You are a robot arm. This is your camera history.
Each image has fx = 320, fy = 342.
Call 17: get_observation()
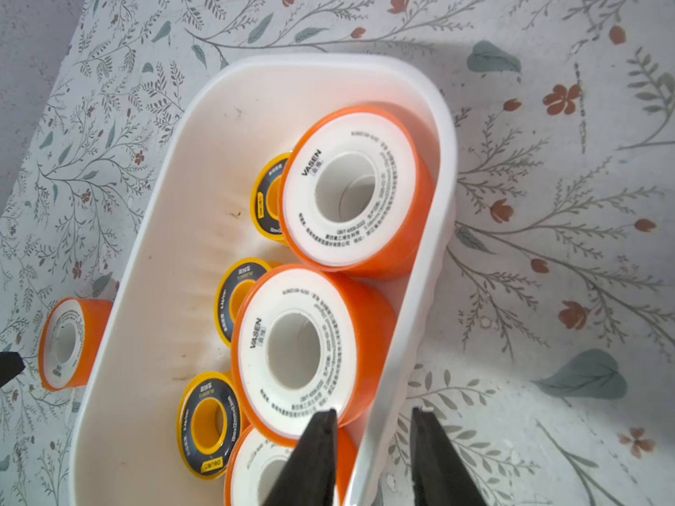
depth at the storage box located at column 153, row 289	19.6 centimetres
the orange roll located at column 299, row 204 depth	15.6 centimetres
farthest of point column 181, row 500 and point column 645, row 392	point column 181, row 500
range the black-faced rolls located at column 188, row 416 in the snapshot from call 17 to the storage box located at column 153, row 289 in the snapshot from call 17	7.9 centimetres
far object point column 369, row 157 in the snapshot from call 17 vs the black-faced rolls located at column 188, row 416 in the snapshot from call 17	the black-faced rolls located at column 188, row 416 in the snapshot from call 17
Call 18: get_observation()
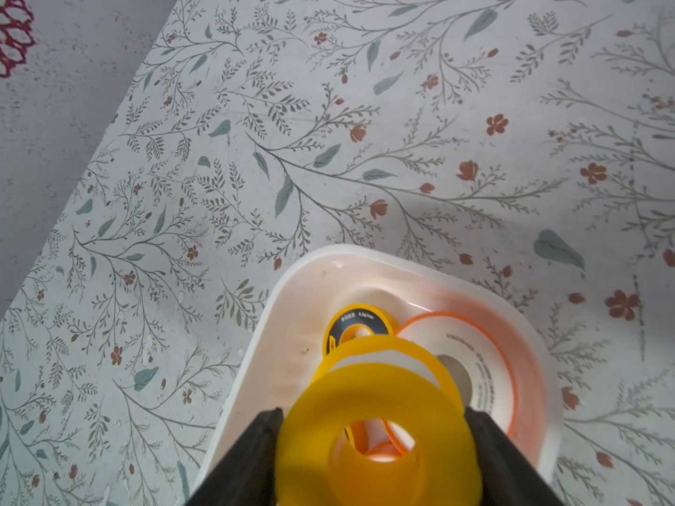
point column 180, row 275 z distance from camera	34.6 centimetres
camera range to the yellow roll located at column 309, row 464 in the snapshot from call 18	8.3 centimetres
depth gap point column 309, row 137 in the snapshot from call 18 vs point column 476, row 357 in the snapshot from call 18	15.9 centimetres
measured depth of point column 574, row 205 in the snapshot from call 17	13.9 centimetres
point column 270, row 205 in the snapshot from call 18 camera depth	31.5 centimetres
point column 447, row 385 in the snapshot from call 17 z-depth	15.5 centimetres
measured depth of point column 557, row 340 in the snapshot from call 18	18.1 centimetres
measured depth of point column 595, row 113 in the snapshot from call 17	14.1 centimetres
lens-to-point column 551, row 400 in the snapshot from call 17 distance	13.1 centimetres
